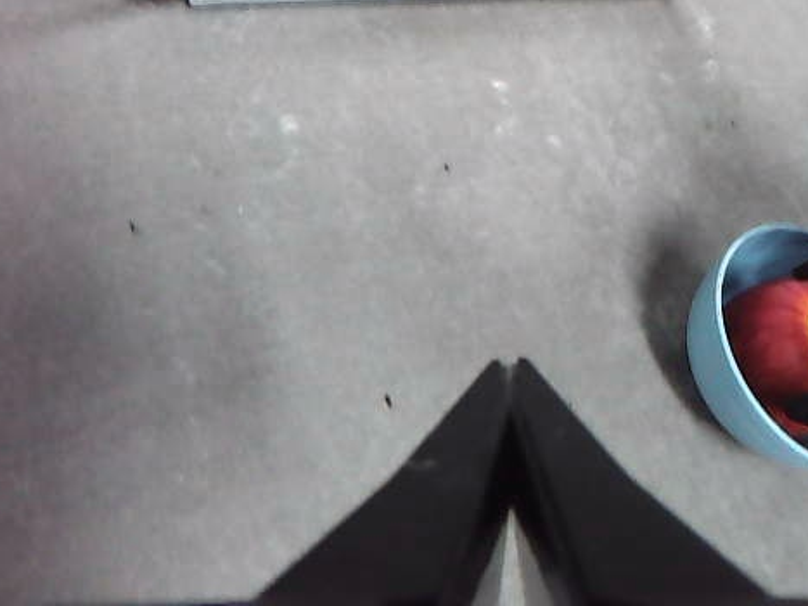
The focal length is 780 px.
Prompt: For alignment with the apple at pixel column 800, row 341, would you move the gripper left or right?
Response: right

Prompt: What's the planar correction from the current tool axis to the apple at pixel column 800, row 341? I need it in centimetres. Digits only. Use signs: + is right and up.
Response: 13.1, -12.0

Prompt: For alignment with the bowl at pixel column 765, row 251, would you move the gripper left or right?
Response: right

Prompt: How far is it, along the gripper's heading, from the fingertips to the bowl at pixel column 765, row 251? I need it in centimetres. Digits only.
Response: 26.7

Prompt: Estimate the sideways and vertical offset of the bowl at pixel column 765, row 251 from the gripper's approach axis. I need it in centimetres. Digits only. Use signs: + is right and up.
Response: 13.1, -10.1

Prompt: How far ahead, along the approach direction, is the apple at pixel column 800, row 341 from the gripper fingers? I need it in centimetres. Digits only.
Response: 20.9

